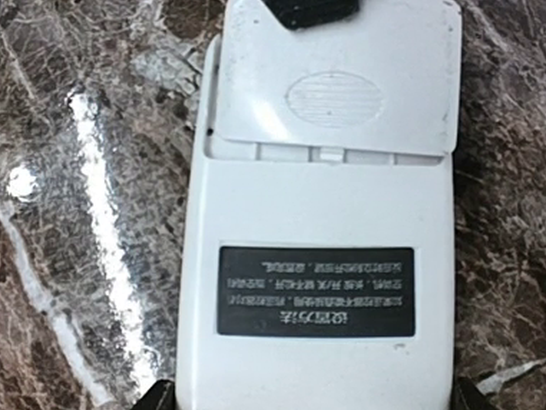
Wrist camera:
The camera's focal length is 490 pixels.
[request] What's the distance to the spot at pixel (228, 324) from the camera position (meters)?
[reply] 0.090 m
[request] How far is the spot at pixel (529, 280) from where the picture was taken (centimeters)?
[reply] 10.3 cm
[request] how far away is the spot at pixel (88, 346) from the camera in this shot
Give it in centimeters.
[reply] 10.9 cm
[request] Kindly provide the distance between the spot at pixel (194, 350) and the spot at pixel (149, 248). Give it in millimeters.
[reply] 32 mm
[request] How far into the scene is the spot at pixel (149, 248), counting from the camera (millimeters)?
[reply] 113 mm
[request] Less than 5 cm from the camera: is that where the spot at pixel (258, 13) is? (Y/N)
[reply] N
